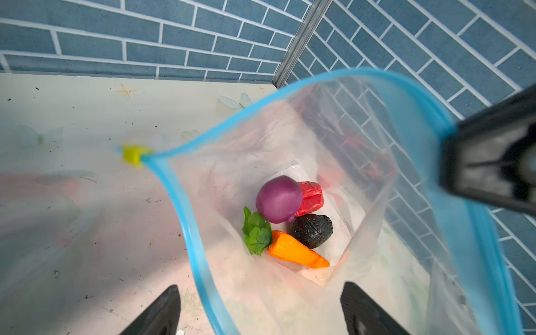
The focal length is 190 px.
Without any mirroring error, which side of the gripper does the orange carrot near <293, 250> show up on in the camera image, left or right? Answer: Right
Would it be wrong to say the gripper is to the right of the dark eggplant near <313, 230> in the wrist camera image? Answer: Yes
